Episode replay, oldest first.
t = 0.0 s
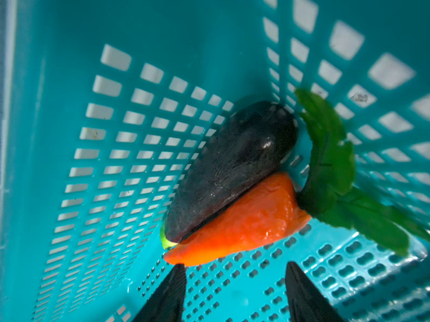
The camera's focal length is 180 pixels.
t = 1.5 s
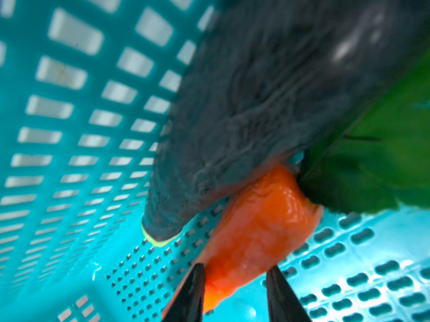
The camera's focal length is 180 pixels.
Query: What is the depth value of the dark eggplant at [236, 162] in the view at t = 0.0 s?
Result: 10.4 centimetres.
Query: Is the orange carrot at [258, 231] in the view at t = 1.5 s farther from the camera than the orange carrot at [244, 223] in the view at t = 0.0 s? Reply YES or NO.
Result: NO.
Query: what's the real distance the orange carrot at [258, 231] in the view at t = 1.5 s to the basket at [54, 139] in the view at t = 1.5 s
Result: 7.5 centimetres.
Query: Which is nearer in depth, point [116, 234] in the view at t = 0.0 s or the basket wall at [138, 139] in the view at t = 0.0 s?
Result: The basket wall at [138, 139] in the view at t = 0.0 s.
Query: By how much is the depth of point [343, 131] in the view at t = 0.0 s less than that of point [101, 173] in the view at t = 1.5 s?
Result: 2.0 centimetres.
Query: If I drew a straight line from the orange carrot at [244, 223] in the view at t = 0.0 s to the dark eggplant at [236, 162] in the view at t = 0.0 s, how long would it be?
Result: 3.6 centimetres.
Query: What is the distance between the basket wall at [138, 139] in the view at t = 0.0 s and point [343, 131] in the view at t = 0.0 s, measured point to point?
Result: 9.5 centimetres.
